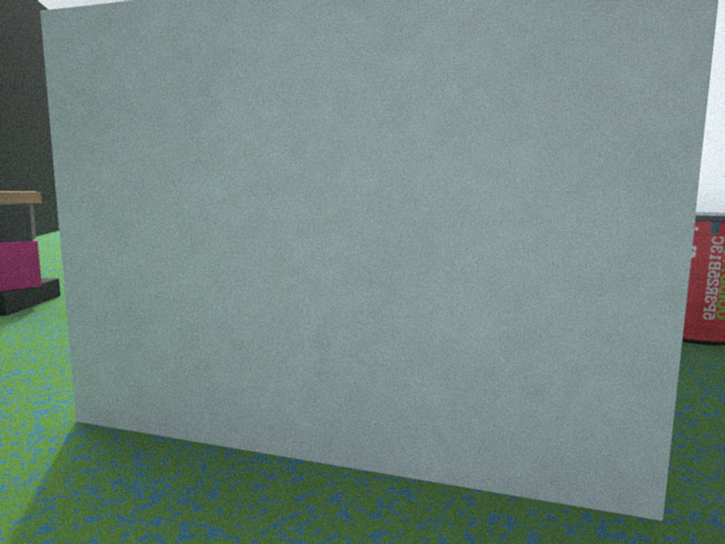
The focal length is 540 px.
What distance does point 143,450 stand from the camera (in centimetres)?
27.6

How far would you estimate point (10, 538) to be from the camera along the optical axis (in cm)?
20.8

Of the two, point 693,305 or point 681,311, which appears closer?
point 681,311

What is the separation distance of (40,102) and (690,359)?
4.860ft

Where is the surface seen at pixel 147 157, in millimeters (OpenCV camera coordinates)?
(-106, -57, 267)

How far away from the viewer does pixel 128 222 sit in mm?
276

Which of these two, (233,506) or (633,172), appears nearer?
(633,172)

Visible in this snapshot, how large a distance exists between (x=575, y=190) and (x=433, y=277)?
6.7 centimetres

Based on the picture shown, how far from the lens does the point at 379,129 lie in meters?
0.230

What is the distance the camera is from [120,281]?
284mm

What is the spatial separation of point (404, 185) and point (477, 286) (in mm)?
53

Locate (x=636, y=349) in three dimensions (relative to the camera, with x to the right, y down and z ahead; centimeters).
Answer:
(10.9, 3.1, 21.4)

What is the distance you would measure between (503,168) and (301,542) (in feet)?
0.546

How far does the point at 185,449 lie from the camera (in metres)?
0.277

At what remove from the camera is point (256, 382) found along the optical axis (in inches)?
10.57

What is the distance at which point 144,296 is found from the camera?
11.04 inches

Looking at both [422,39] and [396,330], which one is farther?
[396,330]

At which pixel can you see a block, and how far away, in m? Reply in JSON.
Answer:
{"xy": [28, 296], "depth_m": 0.578}
